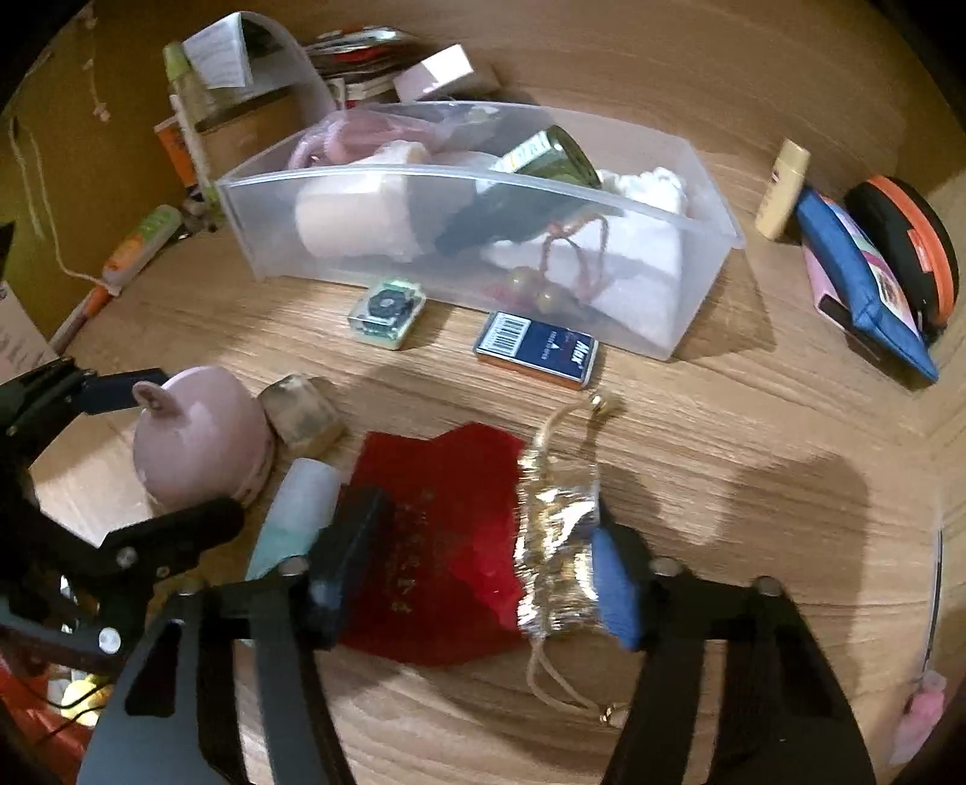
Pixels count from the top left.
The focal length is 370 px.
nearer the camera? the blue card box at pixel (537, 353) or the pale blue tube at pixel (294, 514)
the pale blue tube
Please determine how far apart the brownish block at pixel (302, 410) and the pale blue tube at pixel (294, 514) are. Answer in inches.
About 2 inches apart.
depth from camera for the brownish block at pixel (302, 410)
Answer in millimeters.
Around 137 millimeters.
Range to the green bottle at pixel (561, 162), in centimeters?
I'd estimate 13 centimeters.
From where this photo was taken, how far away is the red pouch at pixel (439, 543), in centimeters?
About 11 centimeters from the camera.
